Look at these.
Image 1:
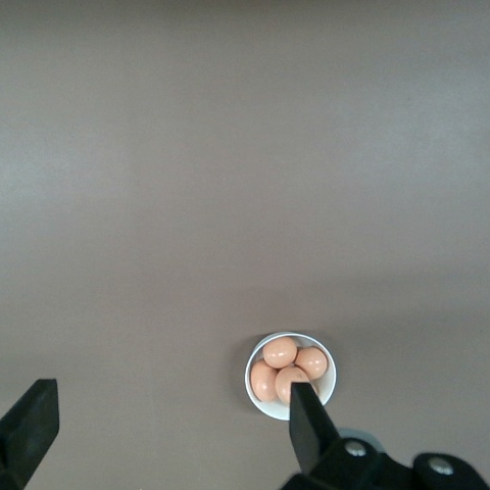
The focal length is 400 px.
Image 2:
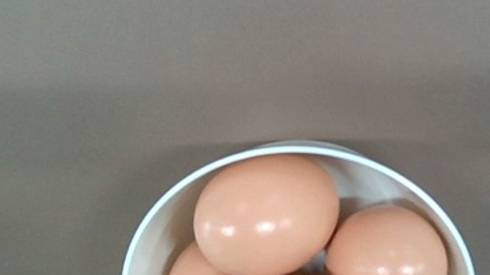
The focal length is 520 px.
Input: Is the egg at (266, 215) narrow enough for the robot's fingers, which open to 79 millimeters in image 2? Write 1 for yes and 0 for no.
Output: 1
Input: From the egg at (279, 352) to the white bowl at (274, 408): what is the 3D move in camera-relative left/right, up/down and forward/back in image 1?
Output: 3 millimeters to the left / 78 millimeters down / 13 millimeters forward
